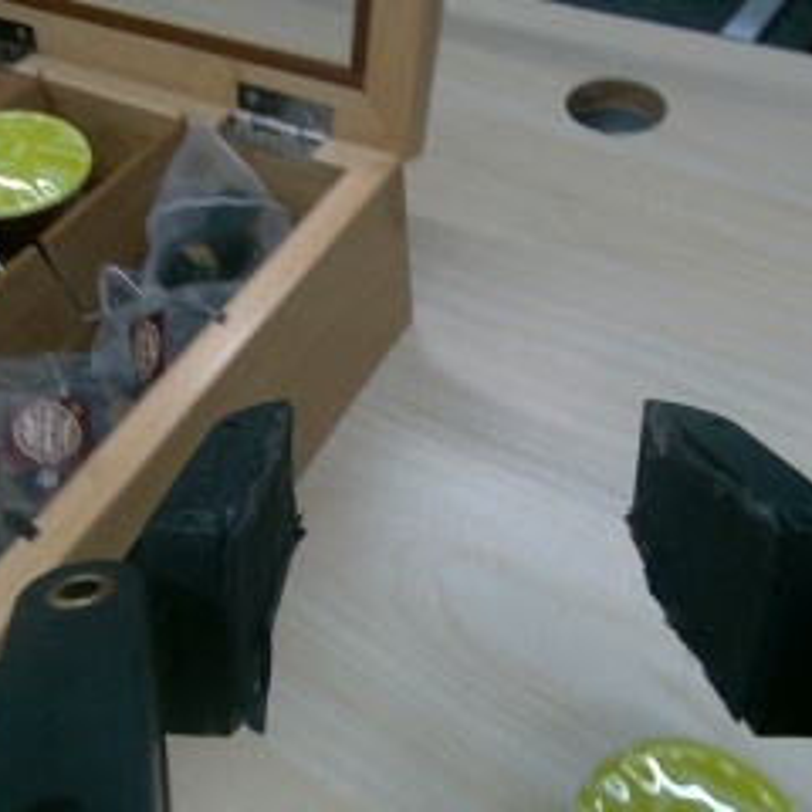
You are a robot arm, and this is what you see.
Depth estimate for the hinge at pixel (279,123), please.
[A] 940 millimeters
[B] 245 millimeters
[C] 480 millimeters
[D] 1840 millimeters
[B]
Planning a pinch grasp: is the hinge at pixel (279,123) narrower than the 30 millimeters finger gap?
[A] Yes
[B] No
[A]
